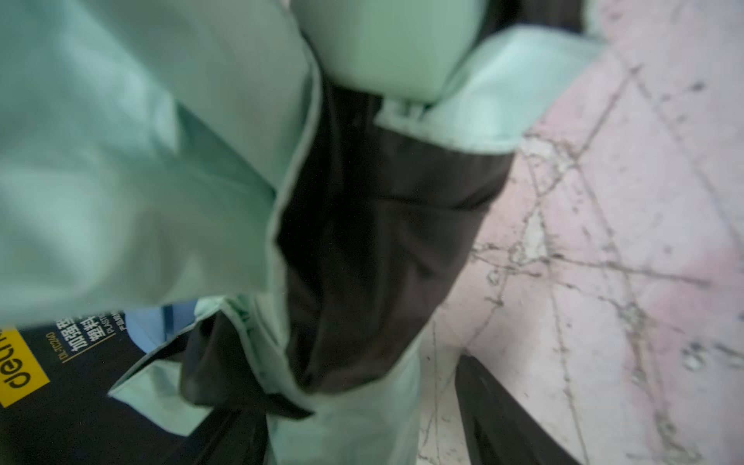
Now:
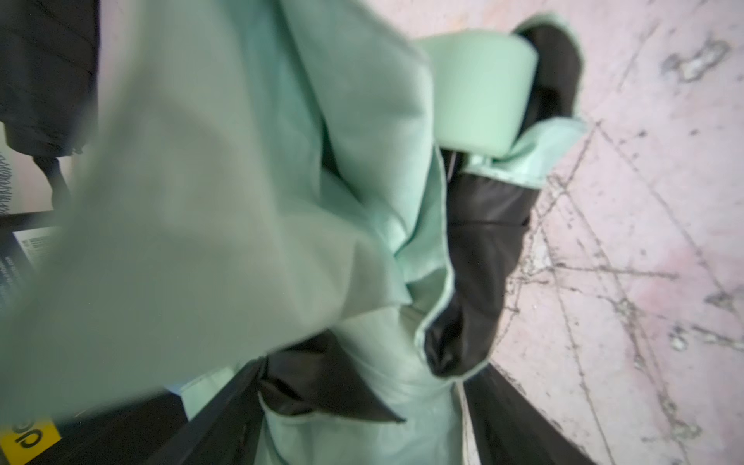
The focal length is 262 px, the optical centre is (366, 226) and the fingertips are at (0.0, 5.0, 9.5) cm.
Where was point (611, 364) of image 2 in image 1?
[604, 373]
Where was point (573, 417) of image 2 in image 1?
[551, 421]
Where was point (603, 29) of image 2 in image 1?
out of view
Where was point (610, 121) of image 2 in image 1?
[652, 67]
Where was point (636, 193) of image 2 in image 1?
[672, 172]
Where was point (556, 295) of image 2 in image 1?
[548, 291]
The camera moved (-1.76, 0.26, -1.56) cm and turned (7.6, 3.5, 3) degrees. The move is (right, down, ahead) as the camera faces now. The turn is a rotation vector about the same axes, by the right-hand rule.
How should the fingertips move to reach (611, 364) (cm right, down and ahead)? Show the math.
In image 1: (604, 373)
Lens distortion: small
Without the rotation = (604, 373) rotated by (-7.6, -3.5, -3) degrees = (602, 400)
Disparity in y = 400 − 364 = 36 px
Pixels from centre = 400 − 226 = 174 px
Depth = (focal length × move down − pixels from centre × move ahead) ÷ disparity = (262 × 0.26 − 174 × (-1.56)) ÷ 36 = (68.12 − (-271.44)) ÷ 36 = 339.56 ÷ 36 = 9.4 cm
Right of the camera ≈ 8.8 cm
Down from the camera ≈ 4.7 cm
From the fingertips = (right, down, depth) − fingertips = (8.8, 4.7, 9.4) − (0.0, 5.0, 9.5) = (8.8, -0.3, -0.1) cm
Would closing now pinch that exact spot? no
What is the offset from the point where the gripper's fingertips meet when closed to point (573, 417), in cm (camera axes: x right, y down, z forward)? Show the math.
In image 1: (551, 421)
Lens distortion: small
Without the rotation = (551, 421) rotated by (-7.6, -3.5, -3) degrees = (558, 460)
Disparity in y = 460 − 417 = 43 px
Pixels from centre = 460 − 226 = 234 px
Depth = (focal length × move down − pixels from centre × move ahead) ÷ disparity = (262 × 0.26 − 234 × (-1.56)) ÷ 43 = (68.12 − (-365.04)) ÷ 43 = 433.16 ÷ 43 = 10.1 cm
Right of the camera ≈ 8.0 cm
Down from the camera ≈ 6.9 cm
From the fingertips = (right, down, depth) − fingertips = (8.0, 6.9, 10.1) − (0.0, 5.0, 9.5) = (8.0, 1.9, 0.6) cm
Would closing now pinch that exact spot? no
